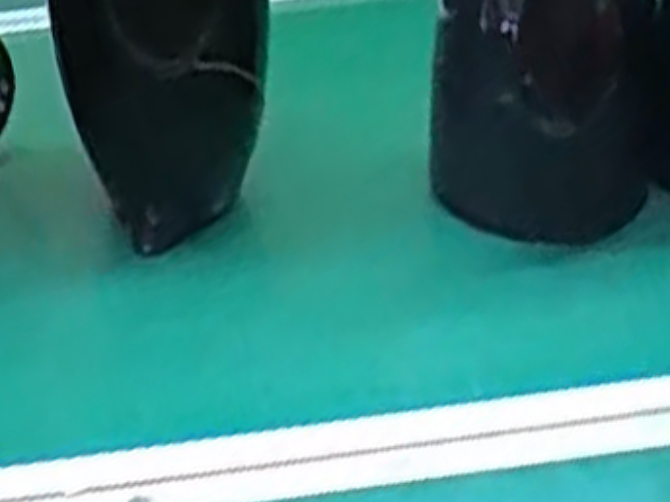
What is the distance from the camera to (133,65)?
2.779 ft

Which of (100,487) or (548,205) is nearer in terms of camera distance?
(100,487)

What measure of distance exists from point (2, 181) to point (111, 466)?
0.280m

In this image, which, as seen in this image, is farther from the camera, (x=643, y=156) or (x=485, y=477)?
(x=643, y=156)

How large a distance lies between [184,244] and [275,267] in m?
0.060

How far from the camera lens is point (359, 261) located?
2.807ft

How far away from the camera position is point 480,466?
2.271ft

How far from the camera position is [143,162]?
0.846 m

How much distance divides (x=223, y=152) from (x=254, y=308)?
0.097m

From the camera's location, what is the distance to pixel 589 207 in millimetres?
874

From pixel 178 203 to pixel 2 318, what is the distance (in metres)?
0.126

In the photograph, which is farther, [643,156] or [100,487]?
[643,156]

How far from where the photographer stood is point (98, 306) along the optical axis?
82.8cm

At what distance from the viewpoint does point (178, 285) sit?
84.2 cm

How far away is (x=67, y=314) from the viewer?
32.34 inches

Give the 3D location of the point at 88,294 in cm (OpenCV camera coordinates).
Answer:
(-14.3, 2.6, 83.0)

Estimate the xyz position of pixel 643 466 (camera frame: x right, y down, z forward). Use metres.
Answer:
(0.144, 0.101, 0.695)

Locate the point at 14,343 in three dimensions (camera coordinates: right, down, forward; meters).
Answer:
(-0.181, 0.053, 0.805)

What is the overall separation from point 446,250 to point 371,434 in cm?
19.1

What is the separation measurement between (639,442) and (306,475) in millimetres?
161

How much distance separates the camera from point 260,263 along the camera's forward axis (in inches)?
33.31
